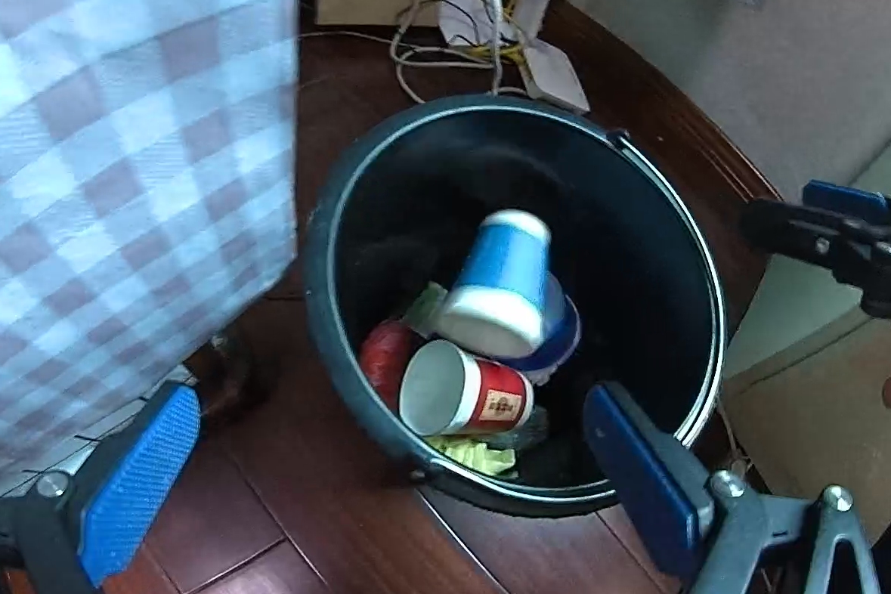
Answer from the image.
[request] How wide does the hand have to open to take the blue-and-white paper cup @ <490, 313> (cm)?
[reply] Roughly 6.1 centimetres.
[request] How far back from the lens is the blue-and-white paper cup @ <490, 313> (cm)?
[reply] It's about 27.9 centimetres away.
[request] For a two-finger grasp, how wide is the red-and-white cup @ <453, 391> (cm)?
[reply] Around 5.5 centimetres, I'd say.
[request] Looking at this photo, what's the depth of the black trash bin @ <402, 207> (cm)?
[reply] 31.8 centimetres.
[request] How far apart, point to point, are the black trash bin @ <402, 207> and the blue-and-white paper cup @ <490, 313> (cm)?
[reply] Roughly 9.5 centimetres.
